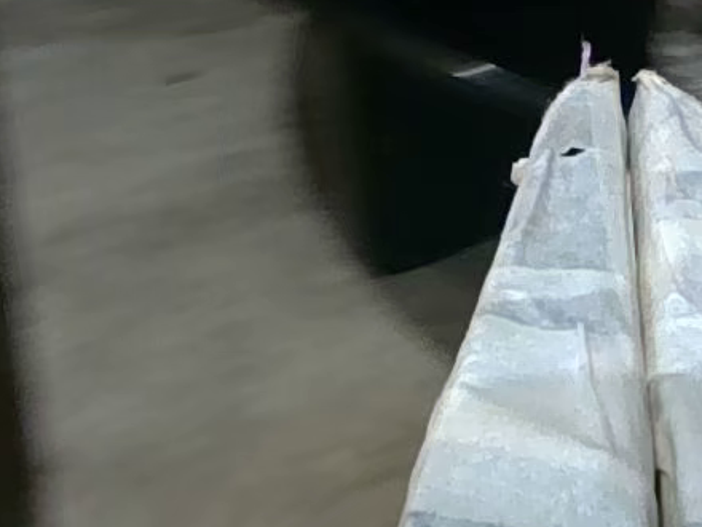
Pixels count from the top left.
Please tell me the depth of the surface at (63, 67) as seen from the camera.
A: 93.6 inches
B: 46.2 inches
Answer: B
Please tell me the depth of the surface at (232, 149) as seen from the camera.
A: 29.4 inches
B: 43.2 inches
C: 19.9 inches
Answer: B
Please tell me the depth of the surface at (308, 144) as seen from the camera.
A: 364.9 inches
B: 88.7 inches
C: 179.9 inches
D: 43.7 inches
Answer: D
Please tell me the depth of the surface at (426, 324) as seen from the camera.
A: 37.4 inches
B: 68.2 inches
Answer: A
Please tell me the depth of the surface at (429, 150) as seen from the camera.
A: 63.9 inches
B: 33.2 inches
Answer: B
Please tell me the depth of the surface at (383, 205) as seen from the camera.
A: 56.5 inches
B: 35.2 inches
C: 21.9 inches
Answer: B
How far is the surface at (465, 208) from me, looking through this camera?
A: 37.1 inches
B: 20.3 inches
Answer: A
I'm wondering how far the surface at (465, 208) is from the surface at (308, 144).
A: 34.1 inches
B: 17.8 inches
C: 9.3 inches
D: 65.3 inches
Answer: C
